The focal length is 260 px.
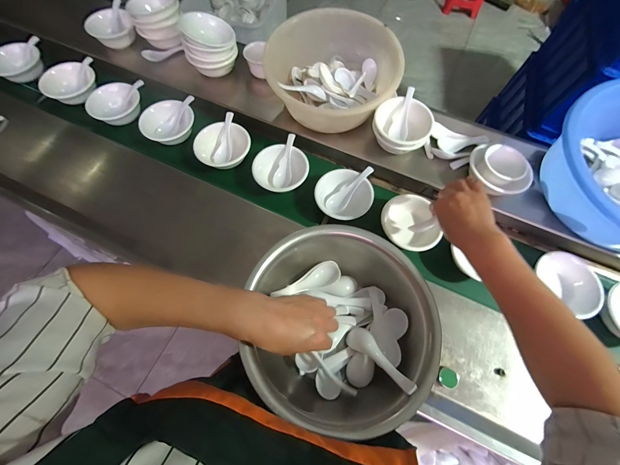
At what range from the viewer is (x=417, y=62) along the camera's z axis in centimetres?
198.3

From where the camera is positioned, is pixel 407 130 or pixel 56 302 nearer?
pixel 56 302

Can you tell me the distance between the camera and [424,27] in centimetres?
214.9

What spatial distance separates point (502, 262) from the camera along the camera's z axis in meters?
0.302

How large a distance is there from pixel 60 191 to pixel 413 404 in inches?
46.78

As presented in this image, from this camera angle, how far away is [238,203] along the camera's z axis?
1.616 feet

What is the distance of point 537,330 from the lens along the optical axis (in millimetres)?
269

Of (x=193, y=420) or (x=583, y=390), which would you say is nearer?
(x=193, y=420)

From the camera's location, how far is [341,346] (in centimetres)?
38.6

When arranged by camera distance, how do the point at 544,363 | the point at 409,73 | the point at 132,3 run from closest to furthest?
the point at 544,363
the point at 132,3
the point at 409,73

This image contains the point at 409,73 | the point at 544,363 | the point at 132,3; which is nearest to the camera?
the point at 544,363

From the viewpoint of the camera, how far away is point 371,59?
0.561 metres

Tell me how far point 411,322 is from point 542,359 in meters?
0.138

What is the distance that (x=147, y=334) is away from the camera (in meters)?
1.197

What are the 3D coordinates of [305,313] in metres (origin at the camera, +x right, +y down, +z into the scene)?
(-0.006, 0.094, 0.303)

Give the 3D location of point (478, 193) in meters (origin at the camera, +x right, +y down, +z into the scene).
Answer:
(0.242, -0.057, 0.375)

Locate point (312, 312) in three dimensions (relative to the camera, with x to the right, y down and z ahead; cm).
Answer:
(0.3, 9.5, 30.9)

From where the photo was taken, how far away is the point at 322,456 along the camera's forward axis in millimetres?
210

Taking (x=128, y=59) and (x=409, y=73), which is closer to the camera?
(x=128, y=59)

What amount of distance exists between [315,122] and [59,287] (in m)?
0.468

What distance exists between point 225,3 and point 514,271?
2.297m

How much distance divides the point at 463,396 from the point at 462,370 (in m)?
0.036

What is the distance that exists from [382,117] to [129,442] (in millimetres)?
596
